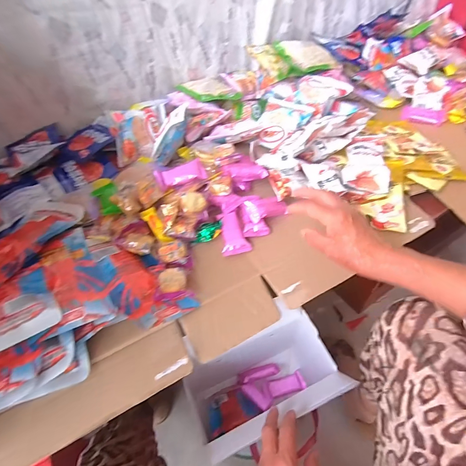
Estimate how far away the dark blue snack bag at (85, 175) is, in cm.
59.7
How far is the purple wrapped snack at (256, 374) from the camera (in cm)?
71.1
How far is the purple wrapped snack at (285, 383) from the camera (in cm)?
69.9
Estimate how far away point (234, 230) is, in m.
0.50
